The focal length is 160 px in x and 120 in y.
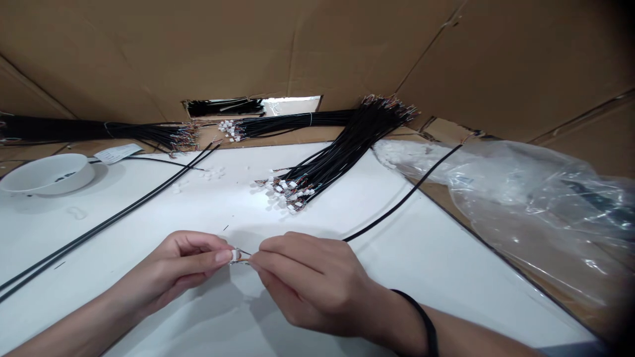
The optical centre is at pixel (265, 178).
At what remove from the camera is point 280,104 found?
61.1 cm

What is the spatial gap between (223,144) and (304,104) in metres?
0.432

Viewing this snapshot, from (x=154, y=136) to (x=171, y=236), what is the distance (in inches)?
14.29

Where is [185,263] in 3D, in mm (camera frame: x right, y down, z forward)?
(-68, 97, 134)

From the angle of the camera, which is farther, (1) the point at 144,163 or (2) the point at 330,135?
(2) the point at 330,135

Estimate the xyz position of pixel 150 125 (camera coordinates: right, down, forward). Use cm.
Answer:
(-28.8, -17.4, 39.6)

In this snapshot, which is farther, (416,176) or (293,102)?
(293,102)

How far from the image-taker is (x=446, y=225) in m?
0.247

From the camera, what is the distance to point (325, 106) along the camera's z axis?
49.6 centimetres

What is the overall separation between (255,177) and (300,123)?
0.896 ft

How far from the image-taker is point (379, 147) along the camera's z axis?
380 mm

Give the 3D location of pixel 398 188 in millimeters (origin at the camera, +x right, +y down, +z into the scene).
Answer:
(257, 27, 300)

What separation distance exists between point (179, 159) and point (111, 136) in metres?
0.235

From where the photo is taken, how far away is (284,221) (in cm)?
24.9

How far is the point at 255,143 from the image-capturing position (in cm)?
40.8

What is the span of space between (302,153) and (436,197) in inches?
10.64

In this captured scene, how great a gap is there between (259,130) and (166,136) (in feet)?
0.763

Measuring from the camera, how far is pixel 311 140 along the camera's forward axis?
419 millimetres

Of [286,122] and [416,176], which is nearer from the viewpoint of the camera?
[416,176]

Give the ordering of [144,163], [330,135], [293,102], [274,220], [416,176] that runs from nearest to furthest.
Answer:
[274,220] → [416,176] → [144,163] → [330,135] → [293,102]

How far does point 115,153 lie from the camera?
36.9cm

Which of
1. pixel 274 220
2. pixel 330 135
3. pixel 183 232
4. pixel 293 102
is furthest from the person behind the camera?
pixel 293 102

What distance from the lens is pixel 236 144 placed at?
0.407 metres
